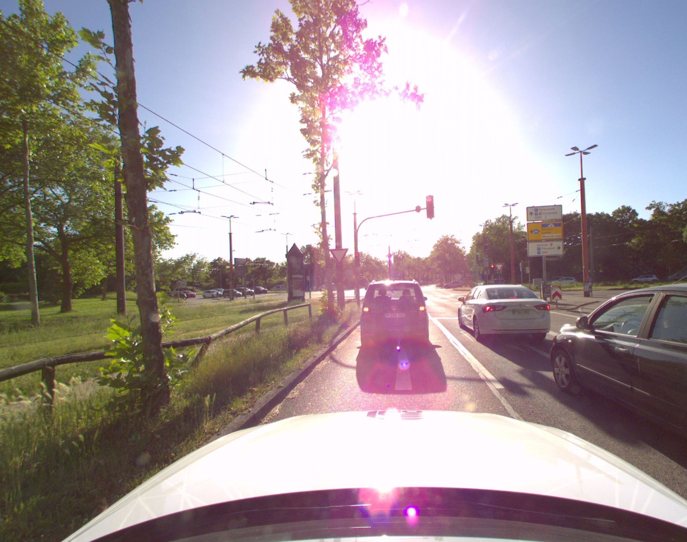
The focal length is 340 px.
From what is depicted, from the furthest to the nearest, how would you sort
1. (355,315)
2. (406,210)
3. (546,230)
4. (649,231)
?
1. (649,231)
2. (546,230)
3. (406,210)
4. (355,315)

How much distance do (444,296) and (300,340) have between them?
3048 cm

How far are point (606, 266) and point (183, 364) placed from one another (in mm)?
75903

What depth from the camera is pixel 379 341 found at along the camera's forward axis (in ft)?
27.5

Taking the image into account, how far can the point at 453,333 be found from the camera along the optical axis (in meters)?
9.66

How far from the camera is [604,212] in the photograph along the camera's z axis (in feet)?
205

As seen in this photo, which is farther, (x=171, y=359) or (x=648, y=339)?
(x=171, y=359)

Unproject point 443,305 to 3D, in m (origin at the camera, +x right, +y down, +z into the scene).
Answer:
(6.94, 2.35, 22.34)

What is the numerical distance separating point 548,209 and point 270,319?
18209 mm

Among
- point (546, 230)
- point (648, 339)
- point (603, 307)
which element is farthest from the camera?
point (546, 230)

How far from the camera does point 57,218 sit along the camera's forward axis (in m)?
27.8

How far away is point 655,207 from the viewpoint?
183 ft

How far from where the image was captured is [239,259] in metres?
57.6

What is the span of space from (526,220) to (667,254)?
5251cm

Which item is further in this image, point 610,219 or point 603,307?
point 610,219

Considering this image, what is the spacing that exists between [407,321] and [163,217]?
29.9 meters

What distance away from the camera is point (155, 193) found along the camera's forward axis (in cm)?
429

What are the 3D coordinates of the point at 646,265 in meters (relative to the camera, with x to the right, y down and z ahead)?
(54.28, -1.11, 53.79)

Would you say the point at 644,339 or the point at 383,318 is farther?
the point at 383,318

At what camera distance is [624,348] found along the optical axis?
3047mm

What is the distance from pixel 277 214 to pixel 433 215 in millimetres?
10852

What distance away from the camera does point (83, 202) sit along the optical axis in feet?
83.7

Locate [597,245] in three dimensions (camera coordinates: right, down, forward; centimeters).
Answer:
(4446, -442, 5386)
